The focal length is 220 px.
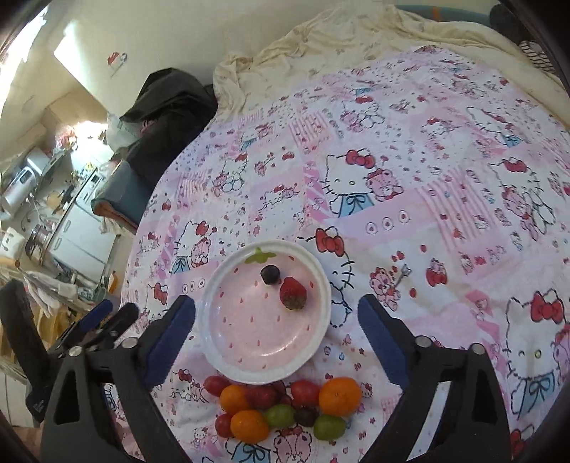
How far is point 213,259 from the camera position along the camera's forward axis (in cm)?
36.2

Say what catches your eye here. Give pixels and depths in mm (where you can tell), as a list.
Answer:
- rumpled cream blanket (356, 39)
- dark grape (270, 274): 298 mm
- strawberry (293, 292): 256 mm

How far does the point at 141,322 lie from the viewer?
0.368 m

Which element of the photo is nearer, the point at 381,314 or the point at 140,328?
the point at 381,314

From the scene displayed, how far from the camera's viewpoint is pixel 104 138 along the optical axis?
218.8cm

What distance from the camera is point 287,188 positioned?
0.383 metres

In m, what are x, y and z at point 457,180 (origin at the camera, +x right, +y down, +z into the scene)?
(0.241, -0.074, 0.210)

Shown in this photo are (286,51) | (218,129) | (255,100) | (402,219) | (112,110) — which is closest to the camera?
(402,219)

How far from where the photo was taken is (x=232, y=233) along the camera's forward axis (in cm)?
38.8

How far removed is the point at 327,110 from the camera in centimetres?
44.0

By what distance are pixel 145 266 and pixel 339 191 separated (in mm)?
427

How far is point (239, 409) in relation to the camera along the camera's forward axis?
0.196m

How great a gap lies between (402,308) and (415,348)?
6.44 inches

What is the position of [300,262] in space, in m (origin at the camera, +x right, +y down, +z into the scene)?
(0.032, 0.034, 0.290)

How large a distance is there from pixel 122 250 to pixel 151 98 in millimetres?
1790

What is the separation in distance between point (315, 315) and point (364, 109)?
41.7 cm

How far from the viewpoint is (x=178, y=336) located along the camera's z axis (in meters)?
0.089

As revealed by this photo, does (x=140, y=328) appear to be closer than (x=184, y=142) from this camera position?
Yes
